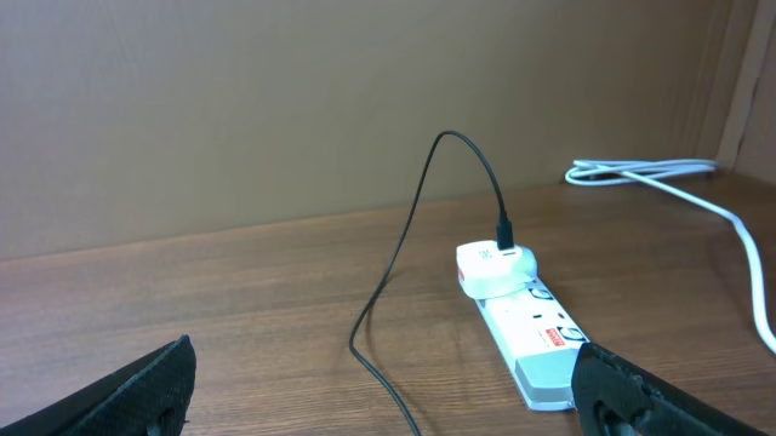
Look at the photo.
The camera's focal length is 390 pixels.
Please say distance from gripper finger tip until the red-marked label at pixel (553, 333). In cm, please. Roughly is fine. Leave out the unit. 26
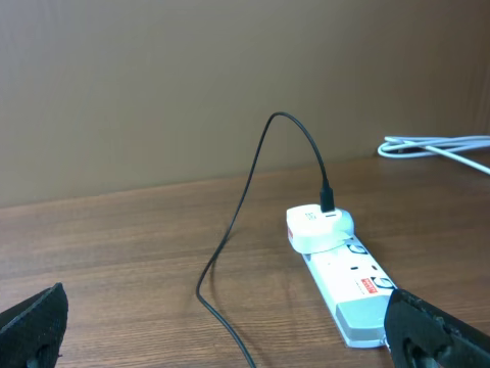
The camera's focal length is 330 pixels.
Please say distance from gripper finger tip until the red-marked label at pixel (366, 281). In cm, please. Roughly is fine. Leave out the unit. 26
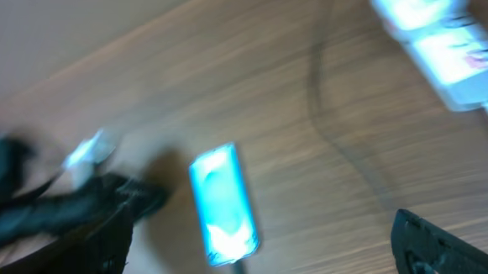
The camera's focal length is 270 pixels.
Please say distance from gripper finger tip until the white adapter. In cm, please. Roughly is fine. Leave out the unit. 33
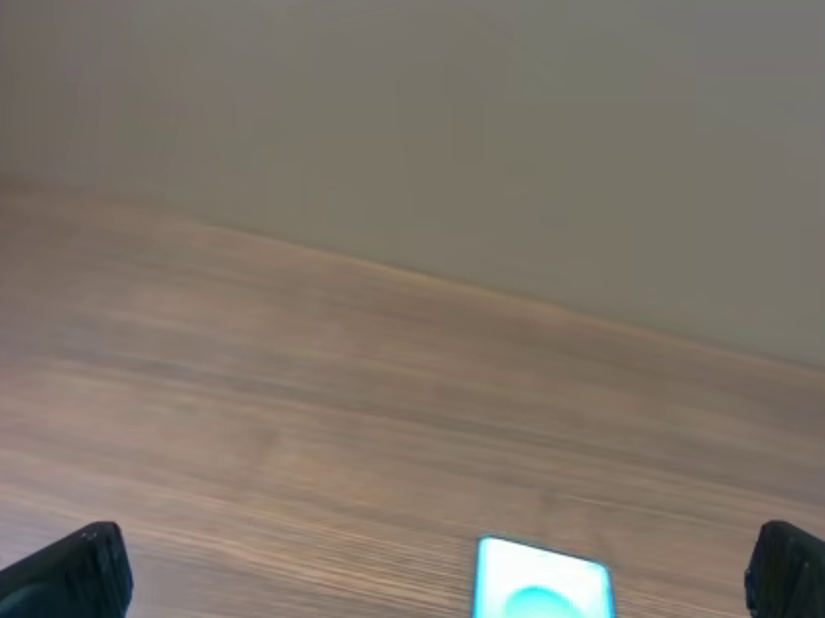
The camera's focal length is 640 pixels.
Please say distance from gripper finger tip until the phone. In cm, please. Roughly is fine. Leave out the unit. 24
